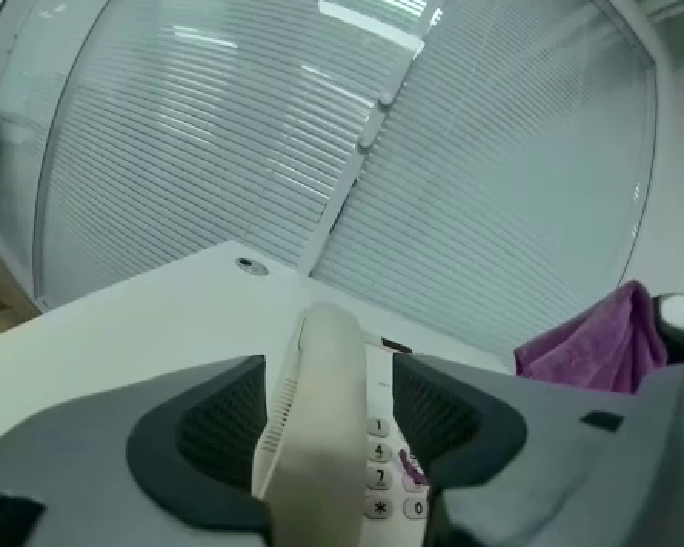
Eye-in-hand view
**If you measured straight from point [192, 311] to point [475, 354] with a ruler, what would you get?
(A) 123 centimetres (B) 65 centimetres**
B

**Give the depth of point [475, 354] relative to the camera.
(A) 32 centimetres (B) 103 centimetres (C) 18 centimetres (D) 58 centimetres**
D

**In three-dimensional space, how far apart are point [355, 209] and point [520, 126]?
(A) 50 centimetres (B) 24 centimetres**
A

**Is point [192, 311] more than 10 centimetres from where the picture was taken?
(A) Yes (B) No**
A

